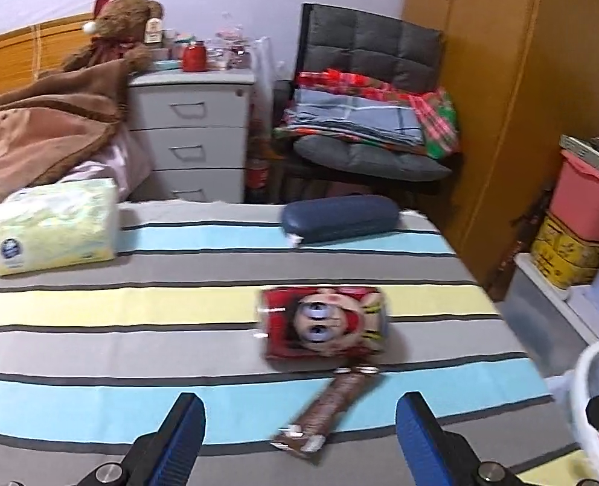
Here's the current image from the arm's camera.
What's the distance from my viewpoint to the surface at 116,341? 23.9 centimetres.
How far away does the surface at 350,299 sit from the point where this was shot? 23.7 centimetres.
What's the range from the camera to the surface at 526,189? 92.6 centimetres.
Determine whether the surface at 168,367 is located at a distance greater than 60 centimetres from the camera. Nope.
When you look at this photo, can you tell me which of the two, the surface at 80,299 or the surface at 566,64, is positioned farther away from the camera that took it? The surface at 566,64.
Please give distance of the surface at 116,341 from the surface at 566,64. 111.9 centimetres.
